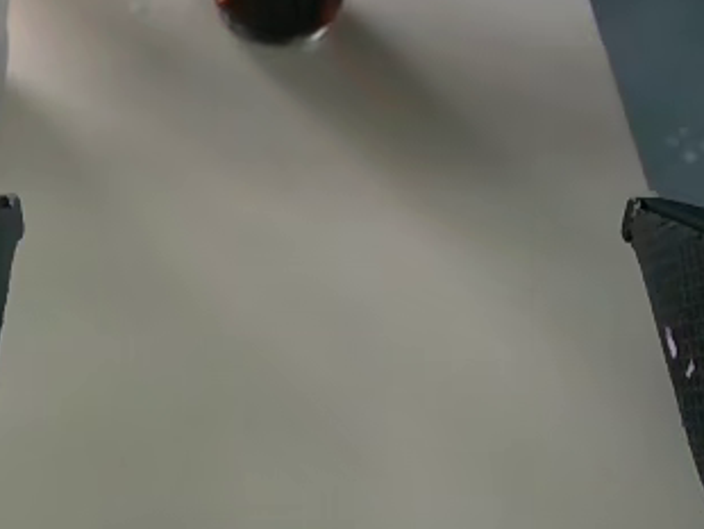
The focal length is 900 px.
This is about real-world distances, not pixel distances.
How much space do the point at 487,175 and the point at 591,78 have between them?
0.264ft

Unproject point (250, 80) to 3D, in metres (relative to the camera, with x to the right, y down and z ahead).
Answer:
(-0.038, -0.069, 0.329)

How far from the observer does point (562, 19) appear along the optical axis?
392 mm

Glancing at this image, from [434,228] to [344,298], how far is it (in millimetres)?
46

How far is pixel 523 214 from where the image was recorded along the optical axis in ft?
1.042

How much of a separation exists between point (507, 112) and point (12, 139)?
0.184m

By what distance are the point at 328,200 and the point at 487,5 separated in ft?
0.462

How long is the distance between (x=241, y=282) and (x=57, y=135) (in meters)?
0.084

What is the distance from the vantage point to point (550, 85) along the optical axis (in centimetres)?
36.4

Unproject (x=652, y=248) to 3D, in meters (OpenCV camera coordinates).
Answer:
(0.031, -0.002, 0.098)

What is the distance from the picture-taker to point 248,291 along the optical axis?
27.3 centimetres

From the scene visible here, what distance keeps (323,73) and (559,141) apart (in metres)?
0.092

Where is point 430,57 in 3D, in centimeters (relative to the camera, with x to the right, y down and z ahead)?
(3.1, -8.3, 35.9)

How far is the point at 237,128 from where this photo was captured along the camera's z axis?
313 mm

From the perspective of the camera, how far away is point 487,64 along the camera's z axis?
0.363 meters

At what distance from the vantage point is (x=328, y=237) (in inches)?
11.55

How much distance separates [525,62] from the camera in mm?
369

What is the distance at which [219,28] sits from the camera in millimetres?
343
